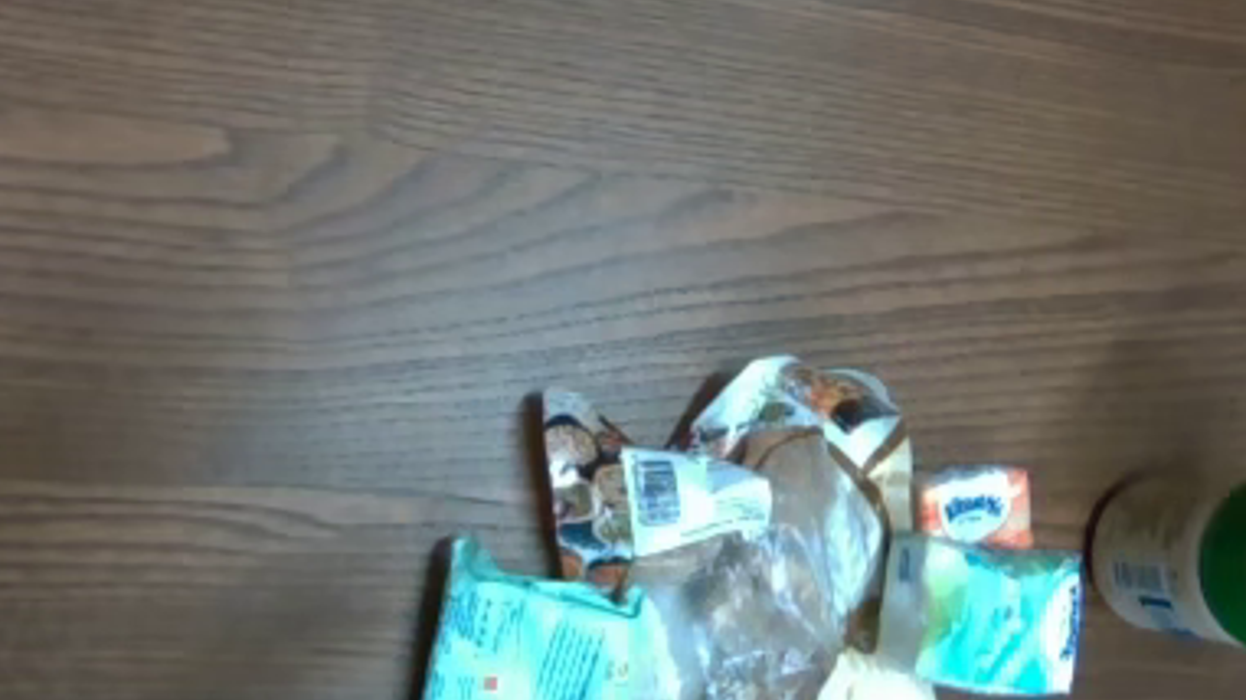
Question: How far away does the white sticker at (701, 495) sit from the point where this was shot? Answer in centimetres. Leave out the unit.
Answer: 36.5

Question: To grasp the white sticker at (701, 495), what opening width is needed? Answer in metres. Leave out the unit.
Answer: 0.030

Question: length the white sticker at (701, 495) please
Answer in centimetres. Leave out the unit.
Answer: 4.8

